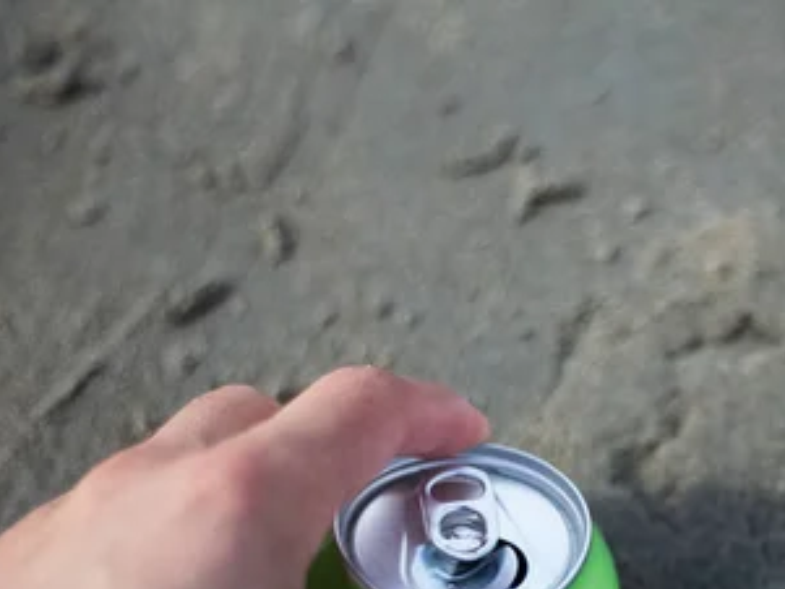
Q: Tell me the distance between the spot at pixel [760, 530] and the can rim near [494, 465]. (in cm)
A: Around 9.1 centimetres, point to point.
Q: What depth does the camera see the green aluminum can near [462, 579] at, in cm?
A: The camera is 52.8 centimetres from the green aluminum can near [462, 579].
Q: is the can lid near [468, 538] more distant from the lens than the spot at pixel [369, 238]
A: No.
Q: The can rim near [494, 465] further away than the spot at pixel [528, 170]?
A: No.
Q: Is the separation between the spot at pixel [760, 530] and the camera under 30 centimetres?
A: No.
